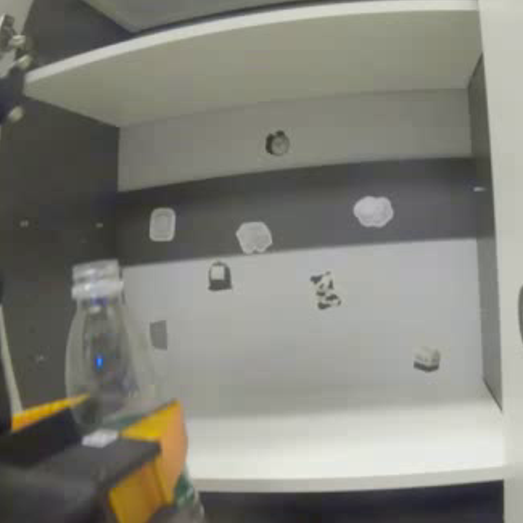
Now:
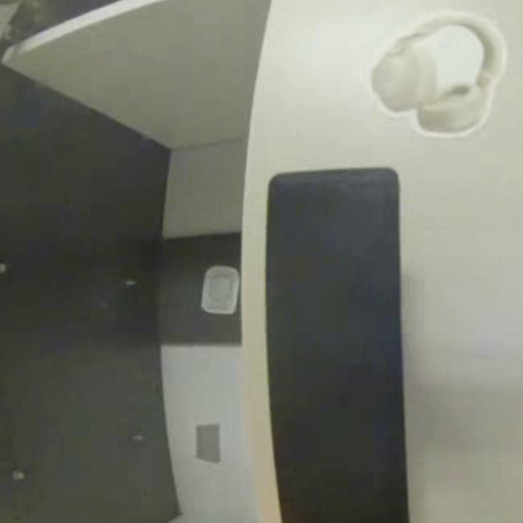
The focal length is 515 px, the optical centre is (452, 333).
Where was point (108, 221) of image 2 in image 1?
[82, 183]
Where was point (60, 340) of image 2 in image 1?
[59, 269]
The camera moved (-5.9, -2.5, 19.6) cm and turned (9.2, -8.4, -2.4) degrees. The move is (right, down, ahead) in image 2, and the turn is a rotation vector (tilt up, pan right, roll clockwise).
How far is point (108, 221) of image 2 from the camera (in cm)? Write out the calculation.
Same point in image 1: (82, 183)
Lens distortion: too large to triangulate
Depth by eye ≈ 37.8 cm
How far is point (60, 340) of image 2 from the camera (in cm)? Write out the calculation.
Same point in image 1: (59, 269)
Lens distortion: too large to triangulate
Depth by eye ≈ 31.6 cm
